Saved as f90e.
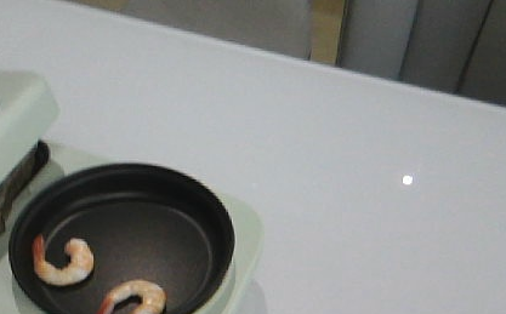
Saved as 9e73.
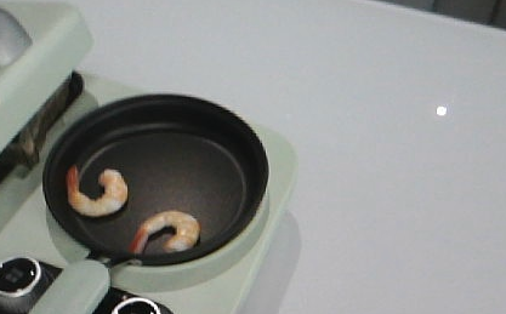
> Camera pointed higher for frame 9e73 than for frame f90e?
no
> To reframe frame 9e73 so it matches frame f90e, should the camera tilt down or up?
up
